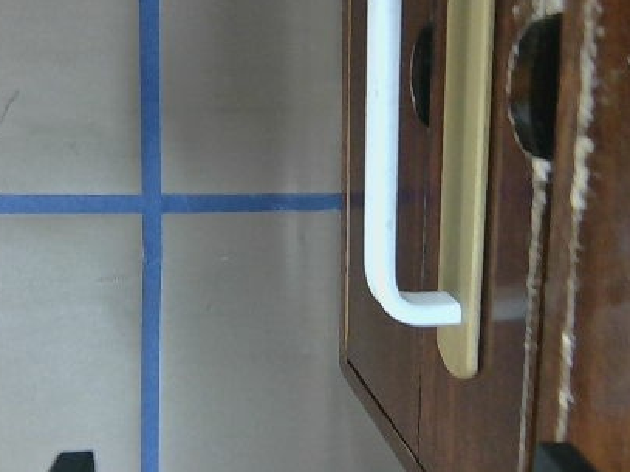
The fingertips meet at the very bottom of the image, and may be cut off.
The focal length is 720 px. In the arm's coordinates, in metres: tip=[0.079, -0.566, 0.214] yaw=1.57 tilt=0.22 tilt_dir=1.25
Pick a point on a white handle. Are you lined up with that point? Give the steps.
White handle: at (380, 95)
Spot straight below the gripper: (187, 235)
Offset right in the picture ≈ 0.047 m
Offset up in the picture ≈ 0.078 m
Picture right, in the arm's axes = (cos(yaw), sin(yaw)) = (cos(1.57), sin(1.57)) = (0.001, 1.000)
Picture up, in the arm's axes = (-sin(yaw), cos(yaw)) = (-1.000, 0.001)
Move = offset right × picture right + offset up × picture up = 0.047 × (0.001, 1.000) + 0.078 × (-1.000, 0.001) = (-0.078, 0.047) m
New position = tip + move = (0.079, -0.566) + (-0.078, 0.047) = (0.001, -0.519) m
Distance to move = √((-0.078)² + 0.047²) = 0.091 m
Lined up (within 0.02 m)? 0.091 ≥ 0.02, so no
